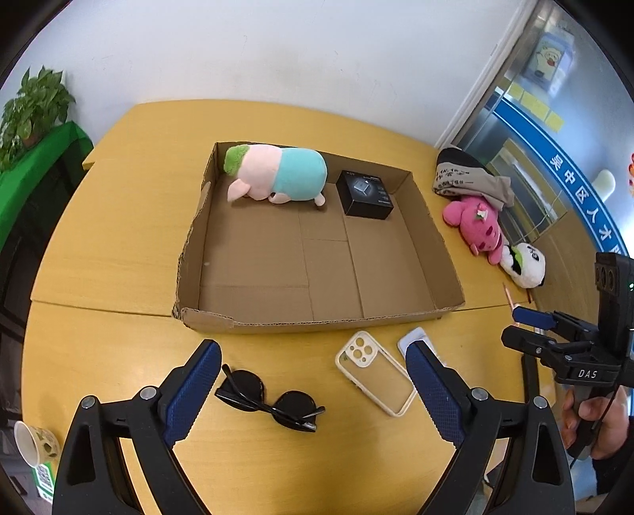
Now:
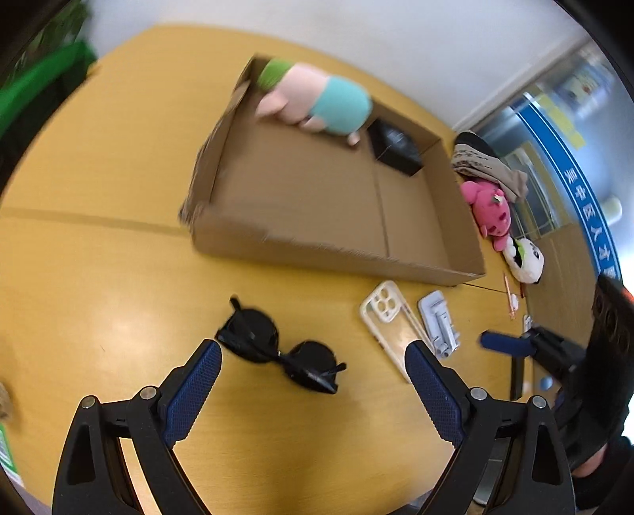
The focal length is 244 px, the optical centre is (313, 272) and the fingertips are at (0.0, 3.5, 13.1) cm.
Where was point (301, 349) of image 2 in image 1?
[284, 398]
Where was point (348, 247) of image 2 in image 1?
[318, 316]
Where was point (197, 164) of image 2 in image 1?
[179, 270]
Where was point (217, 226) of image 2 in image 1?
[201, 319]
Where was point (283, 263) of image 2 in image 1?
[261, 333]
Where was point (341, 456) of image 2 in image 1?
[330, 482]
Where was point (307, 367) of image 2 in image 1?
[290, 412]
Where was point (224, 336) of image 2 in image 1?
[220, 393]
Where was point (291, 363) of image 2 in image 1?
[275, 410]
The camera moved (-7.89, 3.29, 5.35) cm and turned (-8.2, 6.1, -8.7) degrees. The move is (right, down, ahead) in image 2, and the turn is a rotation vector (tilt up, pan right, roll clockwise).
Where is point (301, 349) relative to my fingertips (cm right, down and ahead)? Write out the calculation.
Match in image 1: (284, 398)
Lens distortion: too large to triangulate
Depth by eye ≈ 24.7 cm
Right of the camera ≈ -1.2 cm
Down from the camera ≈ 8.1 cm
Offset = (right, down, depth) − fingertips = (-1.2, 8.1, 24.7) − (0.0, 3.5, 13.1) = (-1.2, 4.6, 11.6) cm
Between the fingers? no
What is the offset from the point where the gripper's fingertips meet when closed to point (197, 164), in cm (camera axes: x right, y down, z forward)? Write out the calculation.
Match in image 1: (179, 270)
Lens distortion: too large to triangulate
Depth by eye ≈ 17.9 cm
Right of the camera ≈ -10.0 cm
Down from the camera ≈ -9.3 cm
Offset = (right, down, depth) − fingertips = (-10.0, -9.3, 17.9) − (0.0, 3.5, 13.1) = (-10.0, -12.8, 4.8) cm
Between the fingers? no
